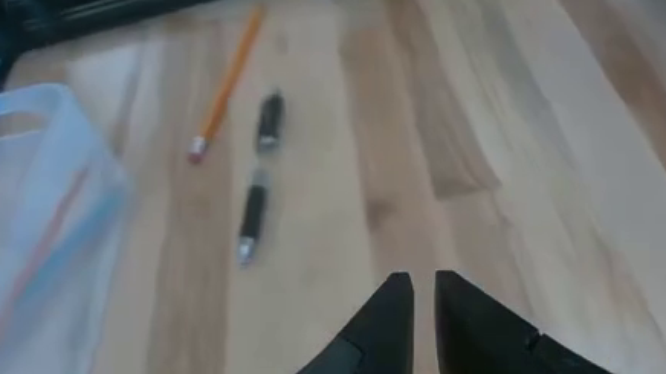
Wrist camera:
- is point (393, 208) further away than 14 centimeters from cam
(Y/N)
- Y
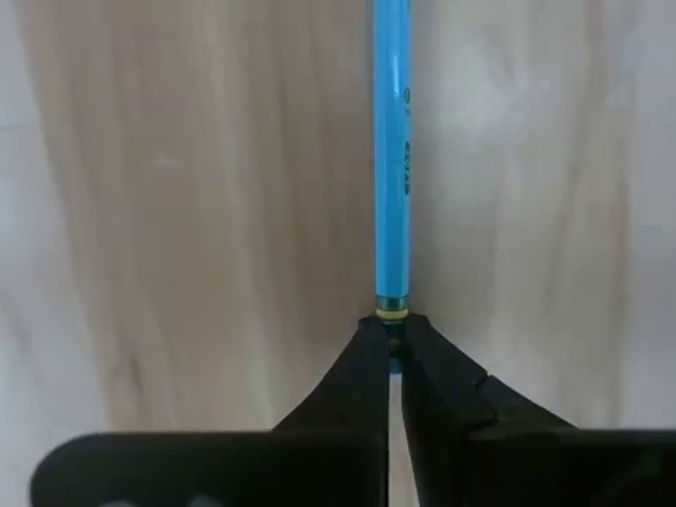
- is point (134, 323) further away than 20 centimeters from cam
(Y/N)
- N
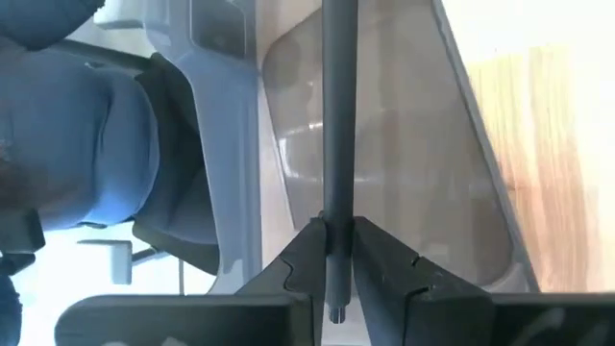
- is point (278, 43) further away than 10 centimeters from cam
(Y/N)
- Y
